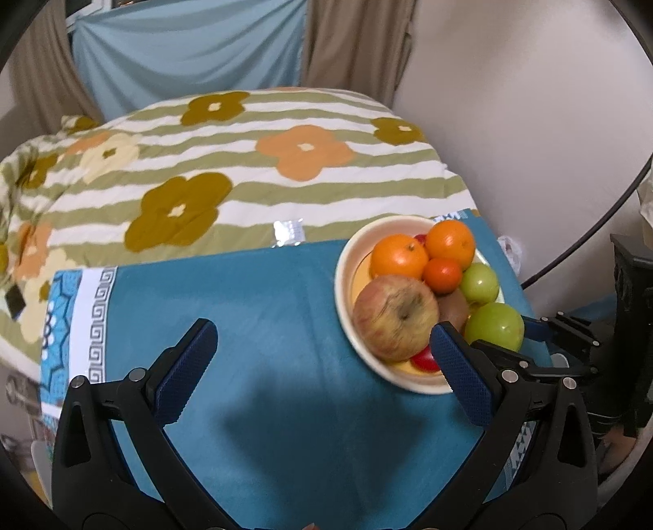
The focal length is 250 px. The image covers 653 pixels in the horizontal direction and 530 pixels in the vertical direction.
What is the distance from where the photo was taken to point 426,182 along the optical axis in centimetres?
67.5

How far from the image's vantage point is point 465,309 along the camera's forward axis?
0.205m

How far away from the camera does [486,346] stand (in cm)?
14.2

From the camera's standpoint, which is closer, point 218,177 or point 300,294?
point 300,294

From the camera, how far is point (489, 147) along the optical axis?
2.389ft

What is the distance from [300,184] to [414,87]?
2.973 ft

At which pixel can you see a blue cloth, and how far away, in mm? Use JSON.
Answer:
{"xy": [265, 309], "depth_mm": 234}

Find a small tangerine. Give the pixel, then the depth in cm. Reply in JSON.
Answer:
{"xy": [442, 275], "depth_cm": 20.5}

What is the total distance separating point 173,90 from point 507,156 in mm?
1581

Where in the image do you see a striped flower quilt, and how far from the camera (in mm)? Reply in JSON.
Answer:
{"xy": [244, 162], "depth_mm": 632}

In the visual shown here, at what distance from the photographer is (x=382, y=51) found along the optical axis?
1001 mm

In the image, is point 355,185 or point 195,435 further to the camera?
point 355,185

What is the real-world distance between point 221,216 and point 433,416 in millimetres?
516

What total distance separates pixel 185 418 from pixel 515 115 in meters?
1.058

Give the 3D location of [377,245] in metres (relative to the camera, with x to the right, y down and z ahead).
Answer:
(0.052, -0.004, 0.247)

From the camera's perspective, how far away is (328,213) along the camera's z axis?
0.584m

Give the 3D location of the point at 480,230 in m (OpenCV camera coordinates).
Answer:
(0.243, -0.031, 0.337)

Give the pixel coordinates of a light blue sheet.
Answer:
(183, 53)

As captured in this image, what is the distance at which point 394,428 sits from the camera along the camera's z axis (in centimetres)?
17.8

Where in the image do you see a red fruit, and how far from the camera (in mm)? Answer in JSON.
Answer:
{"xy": [424, 360], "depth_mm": 196}

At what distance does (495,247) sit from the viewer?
0.318m

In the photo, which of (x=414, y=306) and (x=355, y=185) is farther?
(x=355, y=185)

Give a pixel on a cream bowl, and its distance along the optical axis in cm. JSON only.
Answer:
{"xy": [343, 281], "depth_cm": 22.8}
